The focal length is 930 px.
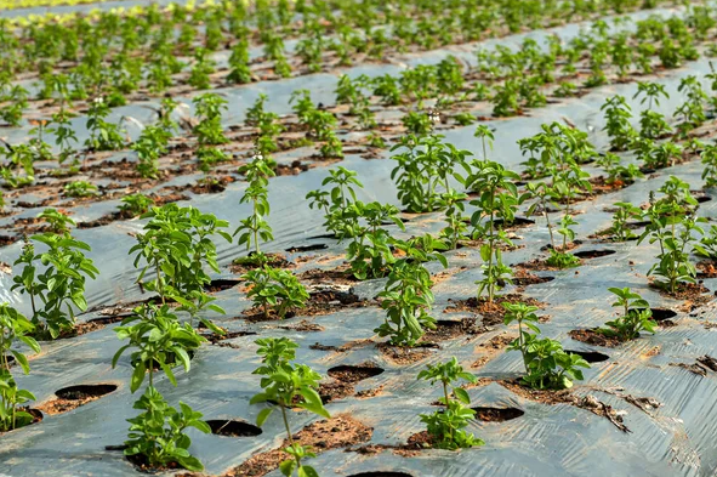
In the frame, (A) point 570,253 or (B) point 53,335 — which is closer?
(B) point 53,335

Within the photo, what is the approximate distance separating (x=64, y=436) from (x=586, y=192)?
5171 mm

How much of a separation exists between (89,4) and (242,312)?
59.0ft

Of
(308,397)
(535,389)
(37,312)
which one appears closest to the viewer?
(308,397)

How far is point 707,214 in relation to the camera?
6760 millimetres

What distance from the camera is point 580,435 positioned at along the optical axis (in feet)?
12.1

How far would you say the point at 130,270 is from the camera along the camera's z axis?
6.34 meters

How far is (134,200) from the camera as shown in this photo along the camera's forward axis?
6.59 m

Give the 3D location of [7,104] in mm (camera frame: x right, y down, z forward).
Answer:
(-3996, -1521, 10581)

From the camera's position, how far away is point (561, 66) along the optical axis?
1356 centimetres

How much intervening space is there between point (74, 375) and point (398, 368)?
1571mm

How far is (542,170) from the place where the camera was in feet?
26.7

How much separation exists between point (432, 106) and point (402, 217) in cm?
410

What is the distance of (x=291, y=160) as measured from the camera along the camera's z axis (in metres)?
8.48

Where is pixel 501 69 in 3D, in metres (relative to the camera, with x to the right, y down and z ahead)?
(1.99, -2.34, 12.90)

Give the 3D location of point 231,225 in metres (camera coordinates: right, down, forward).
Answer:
(-0.97, -0.10, 7.07)

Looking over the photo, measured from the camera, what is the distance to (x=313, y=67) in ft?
40.4

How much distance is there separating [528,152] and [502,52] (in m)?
2.58

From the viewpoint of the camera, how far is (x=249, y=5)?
20689mm

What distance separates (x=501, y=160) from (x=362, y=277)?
12.8ft

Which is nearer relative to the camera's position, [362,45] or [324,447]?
[324,447]

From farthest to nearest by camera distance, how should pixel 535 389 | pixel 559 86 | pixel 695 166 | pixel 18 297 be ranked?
pixel 559 86 → pixel 695 166 → pixel 18 297 → pixel 535 389

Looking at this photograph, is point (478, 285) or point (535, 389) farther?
point (478, 285)
